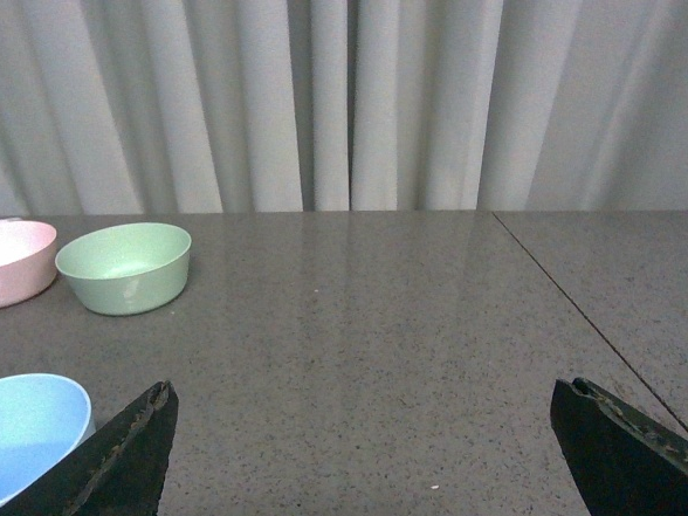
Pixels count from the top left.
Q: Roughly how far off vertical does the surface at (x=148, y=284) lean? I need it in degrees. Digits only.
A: 15
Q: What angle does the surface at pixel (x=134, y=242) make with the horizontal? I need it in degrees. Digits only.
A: 75
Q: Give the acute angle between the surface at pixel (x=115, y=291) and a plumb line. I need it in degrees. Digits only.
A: 14
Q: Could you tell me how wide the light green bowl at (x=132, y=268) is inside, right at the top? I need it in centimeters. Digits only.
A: 11.3
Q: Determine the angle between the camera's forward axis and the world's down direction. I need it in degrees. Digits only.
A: 64
